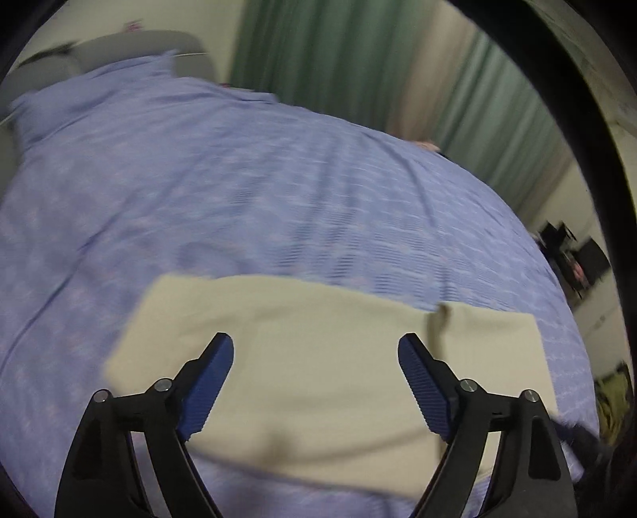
farther target (the spot at (468, 350), the spot at (344, 426))	The spot at (468, 350)
farther target (the spot at (367, 113), the spot at (339, 416))	The spot at (367, 113)
farther target (the spot at (152, 207), the spot at (186, 153))	The spot at (186, 153)
the spot at (230, 205) camera distance	348 mm
